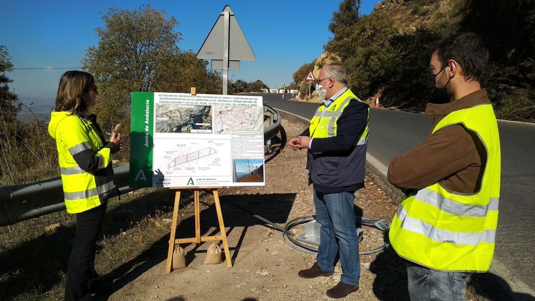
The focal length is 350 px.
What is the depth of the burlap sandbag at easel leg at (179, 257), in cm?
371.1
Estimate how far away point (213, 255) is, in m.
3.814
